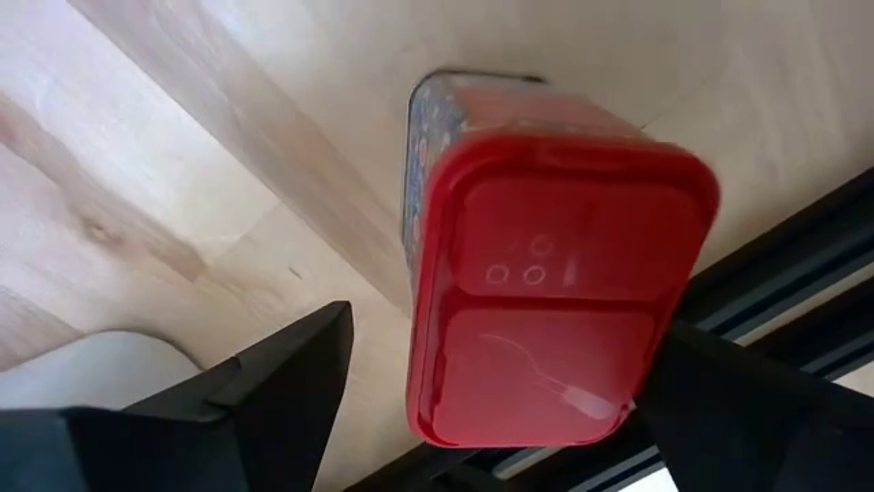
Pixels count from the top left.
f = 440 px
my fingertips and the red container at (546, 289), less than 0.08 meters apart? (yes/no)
yes
